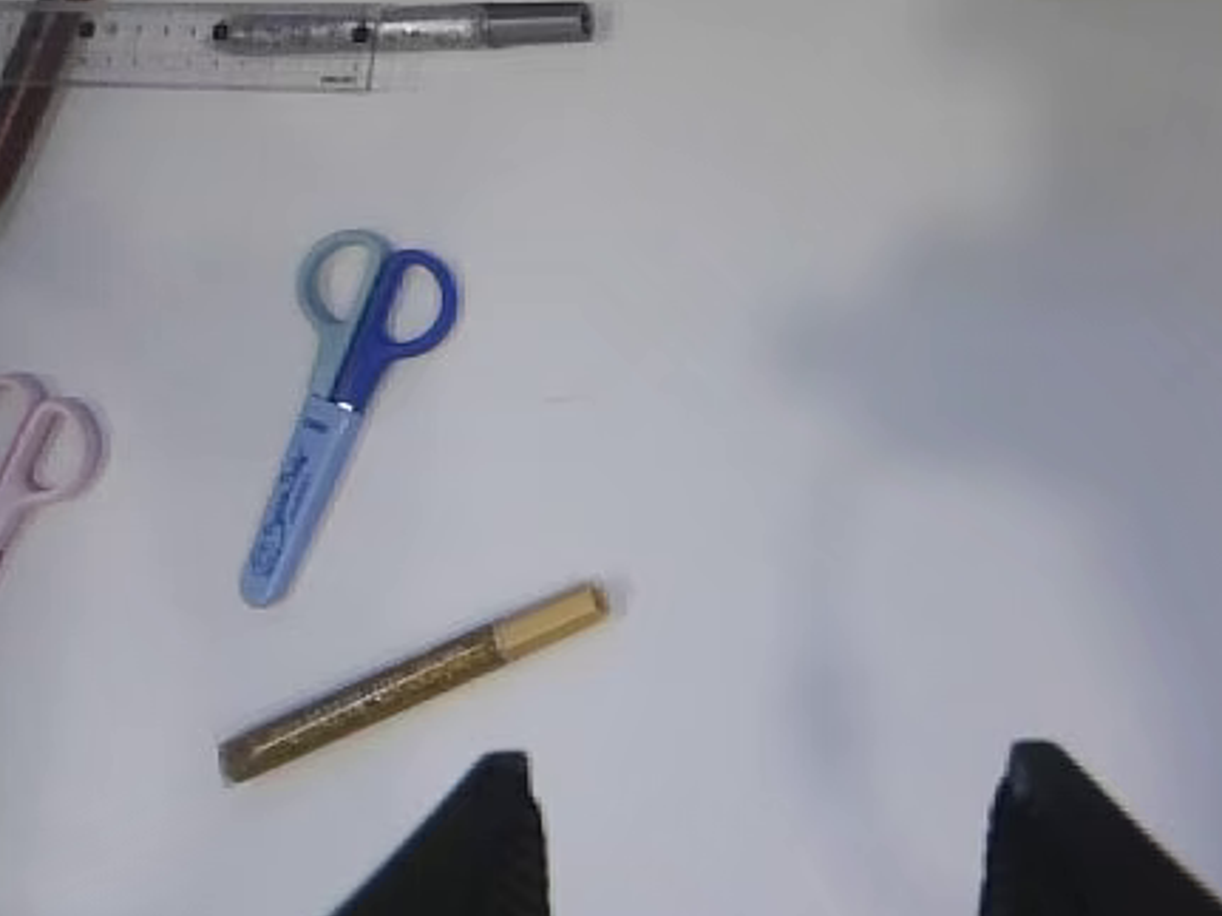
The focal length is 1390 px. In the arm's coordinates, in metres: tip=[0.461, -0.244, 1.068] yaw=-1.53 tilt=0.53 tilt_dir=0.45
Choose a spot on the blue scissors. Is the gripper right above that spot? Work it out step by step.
Blue scissors: pixel (358, 347)
Spot straight below the gripper: (961, 634)
Gap right in the picture ~ -0.189 m
Gap up in the picture ~ 0.090 m
Picture right, in the arm's axes = (cos(yaw), sin(yaw)) = (cos(-1.53), sin(-1.53)) = (0.041, -0.999)
Picture up, in the arm's axes = (-sin(yaw), cos(yaw)) = (0.999, 0.041)
Move = gap right * picture right + gap up * picture up = -0.189 * (0.041, -0.999) + 0.090 * (0.999, 0.041) = (0.082, 0.193) m
Goal = tip + move = (0.461, -0.244) + (0.082, 0.193) = (0.543, -0.051) m
Distance to move = sqrt(0.082**2 + 0.193**2) = 0.210 m
Lined up (within 0.02 m)? 0.210 >= 0.02, so no
